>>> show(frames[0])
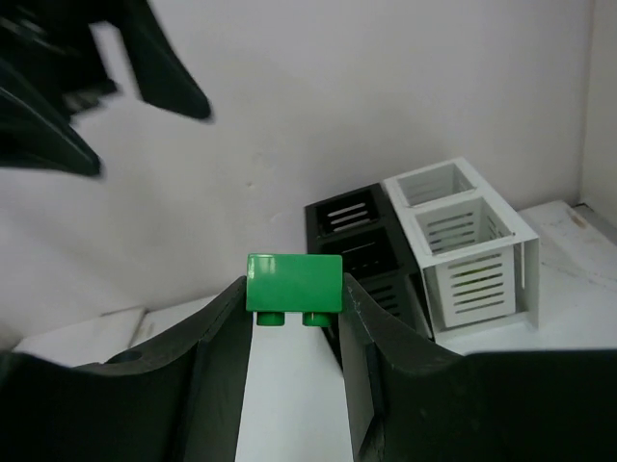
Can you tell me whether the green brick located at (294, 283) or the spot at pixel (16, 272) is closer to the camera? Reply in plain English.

Looking at the green brick located at (294, 283) and the spot at pixel (16, 272), the camera sits closer to the green brick located at (294, 283).

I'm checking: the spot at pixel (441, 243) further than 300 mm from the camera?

yes

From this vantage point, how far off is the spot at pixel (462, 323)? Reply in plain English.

In camera coordinates, the spot at pixel (462, 323) has a depth of 408 mm.

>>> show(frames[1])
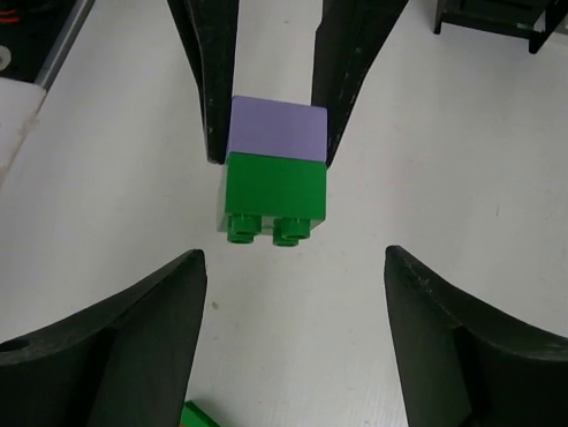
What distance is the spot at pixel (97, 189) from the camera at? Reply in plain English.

Looking through the camera, the spot at pixel (97, 189) is about 398 mm away.

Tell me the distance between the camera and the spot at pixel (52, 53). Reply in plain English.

The depth at the spot at pixel (52, 53) is 442 mm.

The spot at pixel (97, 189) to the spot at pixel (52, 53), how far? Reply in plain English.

From the spot at pixel (97, 189) to the spot at pixel (52, 53) it is 154 mm.

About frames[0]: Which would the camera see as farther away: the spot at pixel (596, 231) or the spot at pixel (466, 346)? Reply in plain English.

Checking the spot at pixel (596, 231) against the spot at pixel (466, 346), the farther from the camera turns out to be the spot at pixel (596, 231).

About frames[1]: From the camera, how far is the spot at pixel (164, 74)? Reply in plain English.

The camera sees the spot at pixel (164, 74) at a depth of 436 mm.

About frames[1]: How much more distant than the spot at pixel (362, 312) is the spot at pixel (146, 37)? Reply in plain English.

Seen from the camera, the spot at pixel (146, 37) lies further off than the spot at pixel (362, 312) by about 89 mm.

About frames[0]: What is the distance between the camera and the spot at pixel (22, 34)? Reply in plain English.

From the lens, the spot at pixel (22, 34) is about 218 mm away.

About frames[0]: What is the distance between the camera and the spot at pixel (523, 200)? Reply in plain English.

From where the picture was taken, the spot at pixel (523, 200) is about 574 mm away.

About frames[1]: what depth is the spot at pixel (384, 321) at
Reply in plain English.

By my estimate, the spot at pixel (384, 321) is 359 mm from the camera.

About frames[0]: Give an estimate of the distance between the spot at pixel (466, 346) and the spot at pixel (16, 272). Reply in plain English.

Measured in 3D, the distance from the spot at pixel (466, 346) to the spot at pixel (16, 272) is 706 mm.

